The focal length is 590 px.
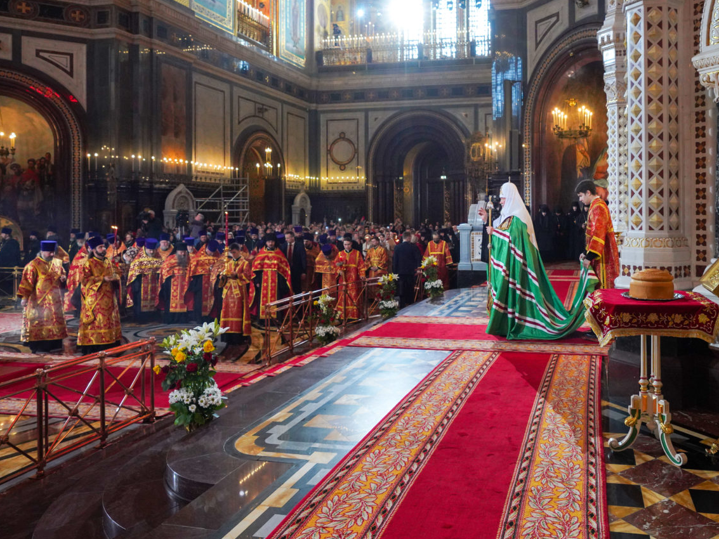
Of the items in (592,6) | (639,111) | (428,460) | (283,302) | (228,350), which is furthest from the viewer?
(592,6)

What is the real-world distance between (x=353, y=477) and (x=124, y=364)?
5.39 m

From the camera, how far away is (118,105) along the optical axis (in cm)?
1722

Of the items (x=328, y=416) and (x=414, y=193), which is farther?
(x=414, y=193)

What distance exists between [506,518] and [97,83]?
17.2m

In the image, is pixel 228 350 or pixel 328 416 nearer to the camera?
pixel 328 416

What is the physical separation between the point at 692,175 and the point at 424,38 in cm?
2156

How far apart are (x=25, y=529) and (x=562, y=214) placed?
12.7 meters

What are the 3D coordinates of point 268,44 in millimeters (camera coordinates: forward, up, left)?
(23114, 8715, 3390)

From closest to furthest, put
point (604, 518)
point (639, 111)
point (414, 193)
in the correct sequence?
point (604, 518)
point (639, 111)
point (414, 193)

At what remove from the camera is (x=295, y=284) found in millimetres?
12112

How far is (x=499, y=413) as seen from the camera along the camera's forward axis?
4.81 meters

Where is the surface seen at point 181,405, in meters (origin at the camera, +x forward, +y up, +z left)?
(5.26, -1.07, 1.36)

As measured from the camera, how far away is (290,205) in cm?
2476

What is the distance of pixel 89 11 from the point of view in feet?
56.1

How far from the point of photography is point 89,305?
9554 millimetres

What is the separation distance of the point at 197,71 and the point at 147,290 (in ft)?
30.8

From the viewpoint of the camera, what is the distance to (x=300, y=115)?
2530cm

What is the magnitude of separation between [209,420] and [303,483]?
5.49 feet

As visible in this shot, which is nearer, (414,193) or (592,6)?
(592,6)

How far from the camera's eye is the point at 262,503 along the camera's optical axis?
3.71 m

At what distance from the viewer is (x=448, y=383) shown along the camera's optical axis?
18.6ft

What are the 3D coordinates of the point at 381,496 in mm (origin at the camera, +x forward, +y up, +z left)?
(3614, -1305, -161)
